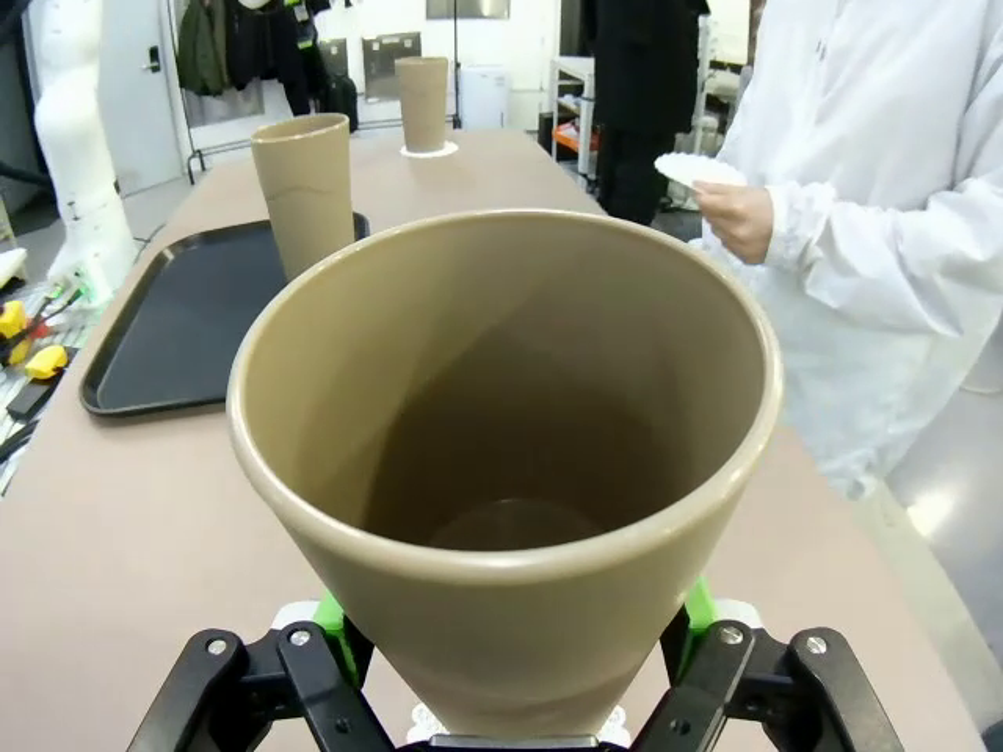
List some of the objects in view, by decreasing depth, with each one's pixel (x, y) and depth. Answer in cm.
black jacket: [262, 43]; 294.4 cm
green jacket: [201, 52]; 282.2 cm
black jacket: [644, 50]; 184.9 cm
yellow plastic part: [50, 361]; 62.5 cm
black tray: [177, 336]; 46.0 cm

